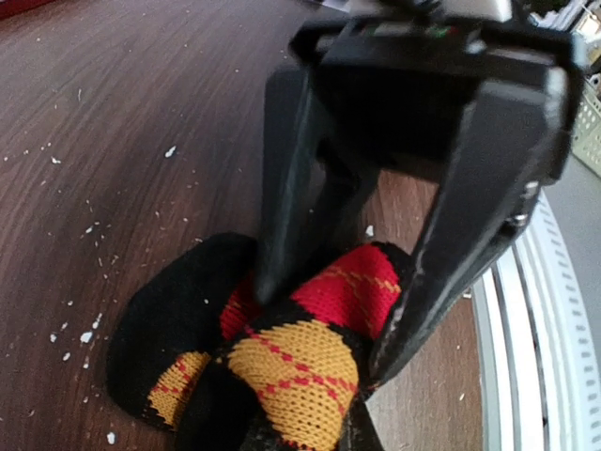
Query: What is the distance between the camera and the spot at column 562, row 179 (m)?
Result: approx. 0.30 meters
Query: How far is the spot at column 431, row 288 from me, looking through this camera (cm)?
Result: approx. 7 centimeters
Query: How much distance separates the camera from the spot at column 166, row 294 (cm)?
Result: approx. 10 centimeters
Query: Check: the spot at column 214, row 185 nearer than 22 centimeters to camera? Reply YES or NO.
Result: YES
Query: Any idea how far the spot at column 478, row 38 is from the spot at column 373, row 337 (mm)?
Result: approx. 89 millimeters
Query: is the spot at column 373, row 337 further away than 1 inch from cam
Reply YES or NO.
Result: YES
